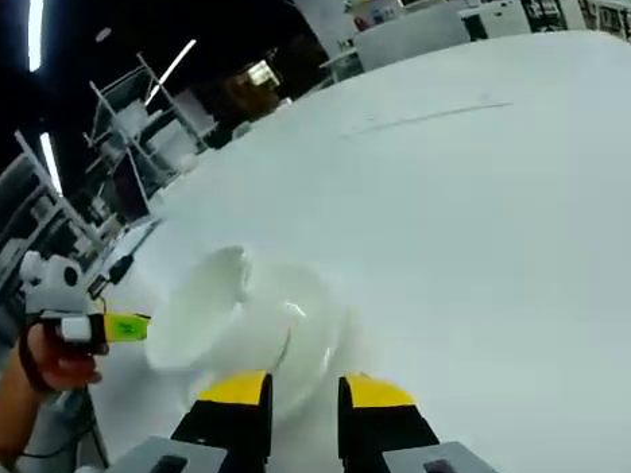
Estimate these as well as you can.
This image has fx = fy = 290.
Depth comparison between the spot at <399, 178> and the spot at <136, 271>: which is farther? Answer: the spot at <136, 271>
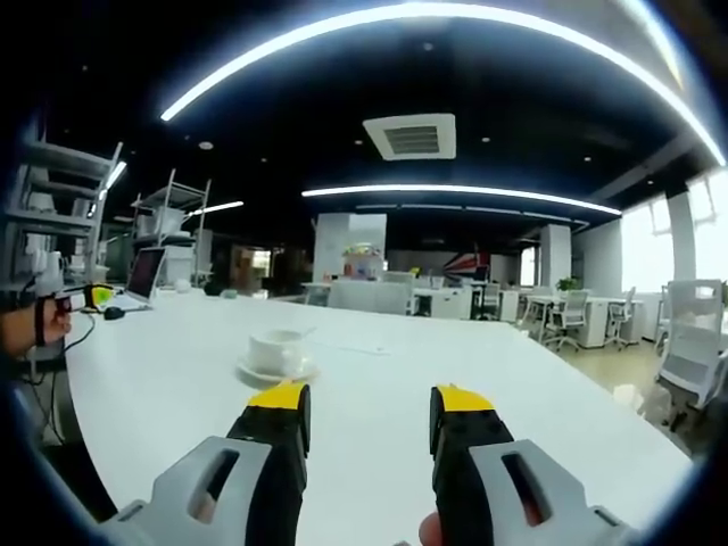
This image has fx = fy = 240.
Depth comparison between the spot at <220, 117> and the spot at <212, 369>: which is farther? Answer: the spot at <220, 117>
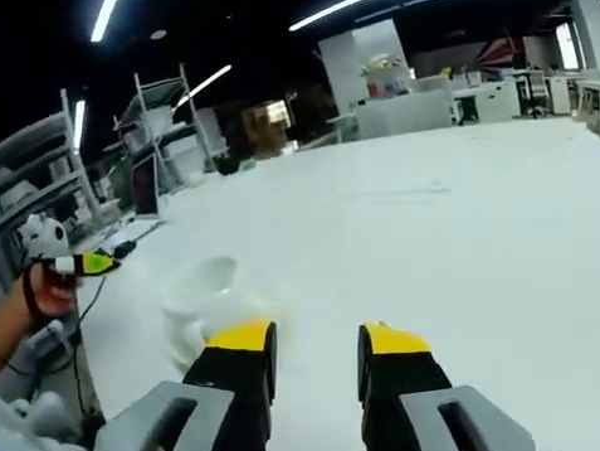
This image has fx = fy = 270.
Depth comparison between the spot at <216, 198> and the spot at <322, 56>: which is farther? Answer: the spot at <322, 56>
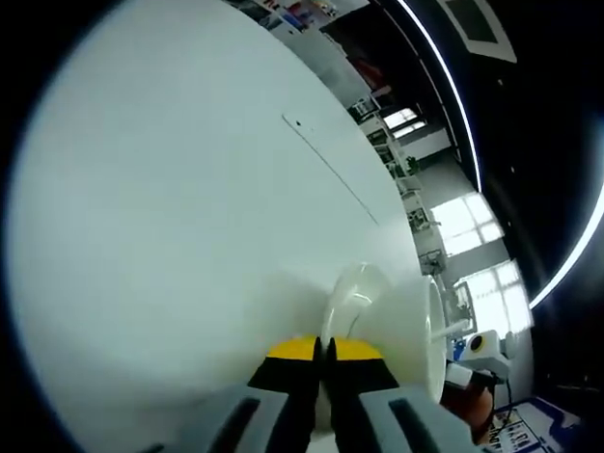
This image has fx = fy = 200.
Depth comparison between the spot at <469, 119> and the spot at <434, 196>: which is farther? Answer: the spot at <434, 196>
